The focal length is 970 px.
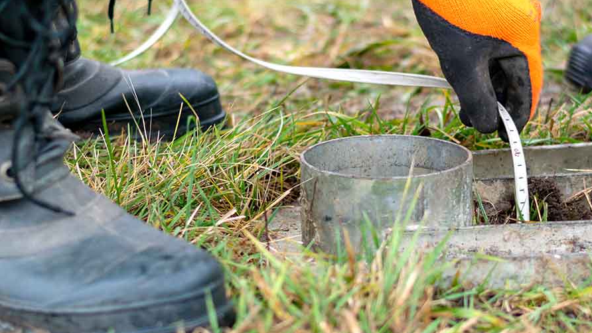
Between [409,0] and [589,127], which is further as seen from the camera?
[409,0]

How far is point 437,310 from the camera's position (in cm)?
158

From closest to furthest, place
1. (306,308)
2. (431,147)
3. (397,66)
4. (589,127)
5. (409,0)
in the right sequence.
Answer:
(306,308), (431,147), (589,127), (397,66), (409,0)

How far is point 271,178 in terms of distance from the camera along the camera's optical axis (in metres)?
2.18

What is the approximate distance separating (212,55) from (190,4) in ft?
2.15

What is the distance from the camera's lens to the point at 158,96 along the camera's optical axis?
96.2 inches

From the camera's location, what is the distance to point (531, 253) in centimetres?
171

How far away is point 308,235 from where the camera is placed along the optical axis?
1.85 metres

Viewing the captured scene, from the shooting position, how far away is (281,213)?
6.88 ft

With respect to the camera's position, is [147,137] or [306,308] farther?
[147,137]

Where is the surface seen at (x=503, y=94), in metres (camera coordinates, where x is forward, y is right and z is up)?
(2.07, 0.44, 0.15)

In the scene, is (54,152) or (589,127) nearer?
(54,152)

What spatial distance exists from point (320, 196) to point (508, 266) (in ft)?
1.18

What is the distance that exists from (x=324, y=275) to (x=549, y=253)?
435 millimetres

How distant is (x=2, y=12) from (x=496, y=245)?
916 mm

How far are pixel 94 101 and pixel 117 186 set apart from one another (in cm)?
48

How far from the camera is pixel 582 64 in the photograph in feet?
9.22

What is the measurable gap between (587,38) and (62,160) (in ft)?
5.78

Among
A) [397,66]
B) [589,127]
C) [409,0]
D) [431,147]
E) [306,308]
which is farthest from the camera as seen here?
[409,0]

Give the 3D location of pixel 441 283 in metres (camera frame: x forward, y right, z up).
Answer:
(1.64, 0.25, -0.20)

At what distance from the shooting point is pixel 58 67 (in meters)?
1.63

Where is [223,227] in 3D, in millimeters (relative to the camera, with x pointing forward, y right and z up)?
(1925, -143, -121)

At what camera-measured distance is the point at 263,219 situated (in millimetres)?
2027
